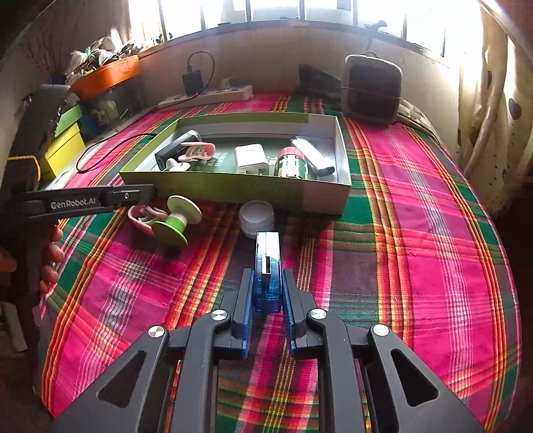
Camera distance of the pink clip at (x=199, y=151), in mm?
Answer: 226 mm from the camera.
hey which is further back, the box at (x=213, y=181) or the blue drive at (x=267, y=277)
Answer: The farther one is the box.
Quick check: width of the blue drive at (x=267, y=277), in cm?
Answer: Best guess: 1.5 cm.
